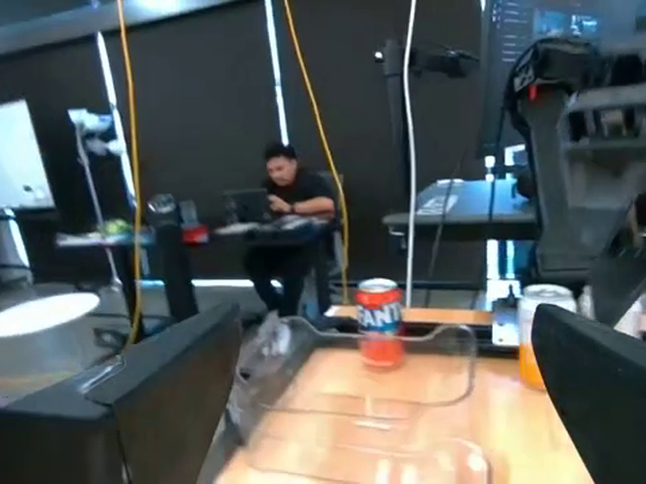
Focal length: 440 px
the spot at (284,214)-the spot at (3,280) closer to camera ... spot at (284,214)
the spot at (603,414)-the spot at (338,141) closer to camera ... spot at (603,414)
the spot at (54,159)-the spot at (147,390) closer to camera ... spot at (147,390)
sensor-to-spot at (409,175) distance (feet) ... 3.3
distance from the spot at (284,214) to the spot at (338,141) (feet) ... 3.0
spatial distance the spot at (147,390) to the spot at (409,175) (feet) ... 3.2
